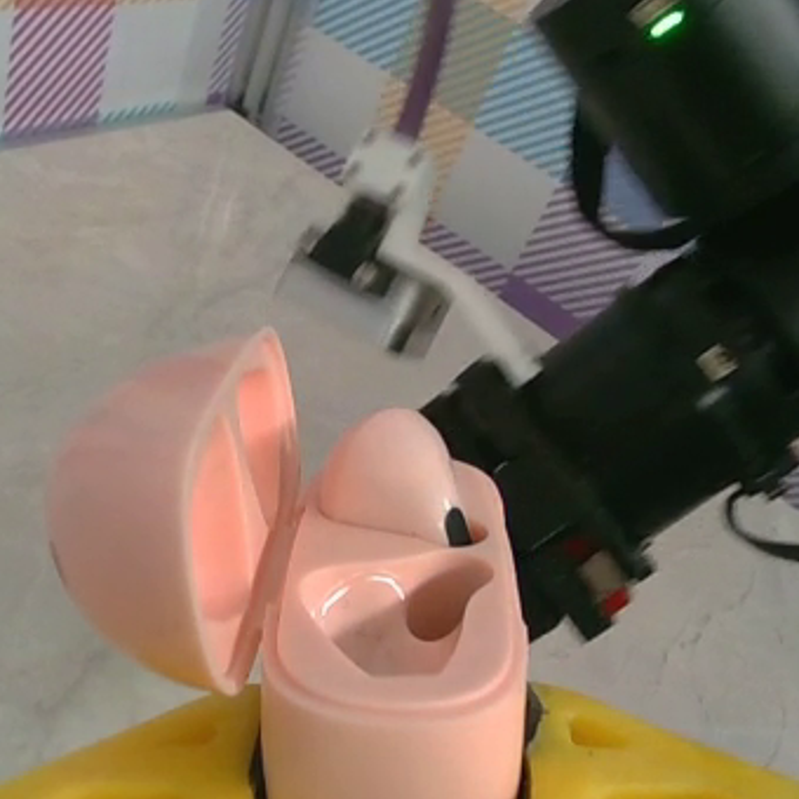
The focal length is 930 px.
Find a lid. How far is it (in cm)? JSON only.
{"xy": [168, 506], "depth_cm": 6.8}
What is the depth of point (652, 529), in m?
0.23
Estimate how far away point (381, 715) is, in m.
0.07
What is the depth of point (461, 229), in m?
0.80
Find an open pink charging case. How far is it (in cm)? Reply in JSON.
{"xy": [388, 746], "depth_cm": 6.5}
